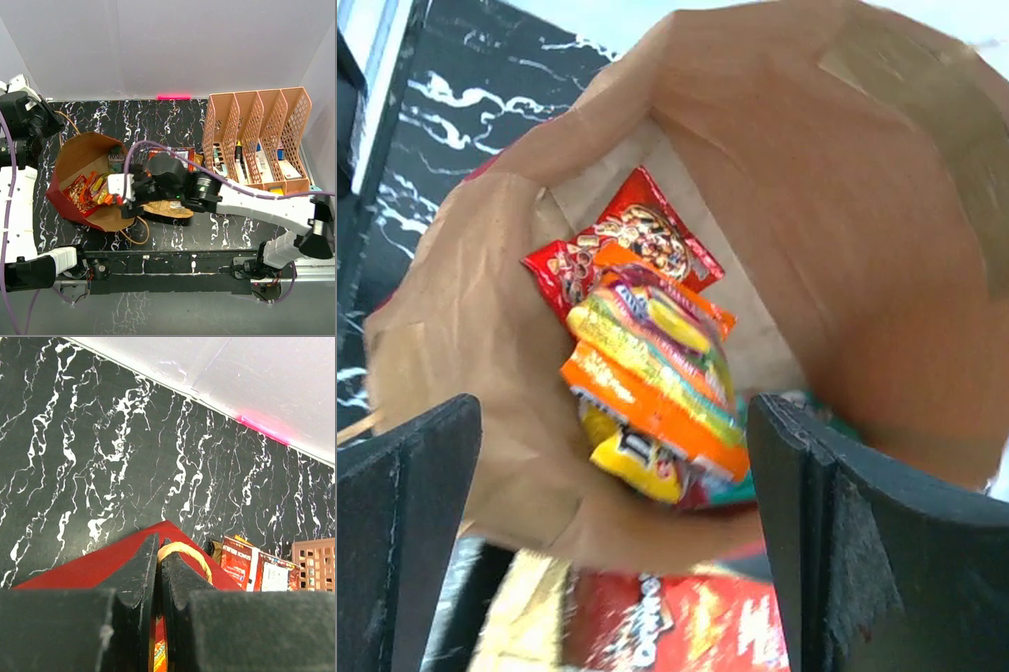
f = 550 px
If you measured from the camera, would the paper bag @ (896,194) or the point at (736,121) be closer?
the paper bag @ (896,194)
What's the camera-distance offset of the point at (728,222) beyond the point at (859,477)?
0.368 m
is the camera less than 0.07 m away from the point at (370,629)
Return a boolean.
false
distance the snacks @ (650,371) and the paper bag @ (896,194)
0.168 m
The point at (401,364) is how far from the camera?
0.252 m
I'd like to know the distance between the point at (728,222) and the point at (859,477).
0.386 m
